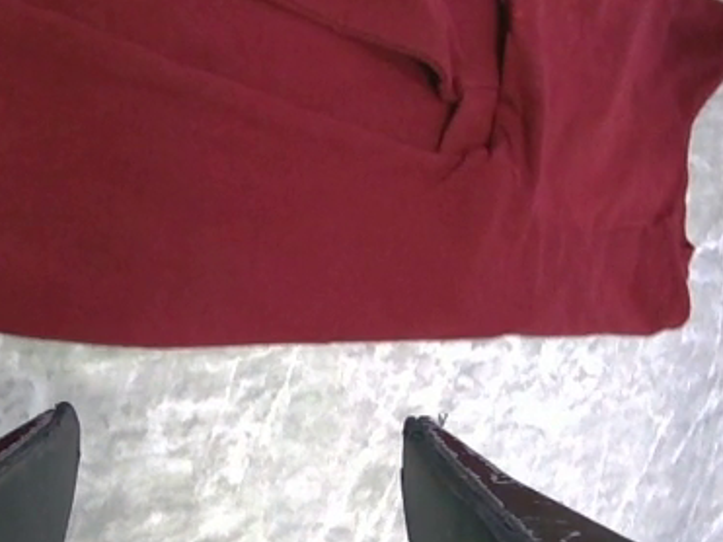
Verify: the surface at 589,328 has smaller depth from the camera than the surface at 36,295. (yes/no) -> No
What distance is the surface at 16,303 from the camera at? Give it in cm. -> 25.5 cm
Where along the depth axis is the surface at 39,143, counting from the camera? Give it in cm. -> 25.8 cm
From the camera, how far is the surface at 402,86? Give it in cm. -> 38.0 cm
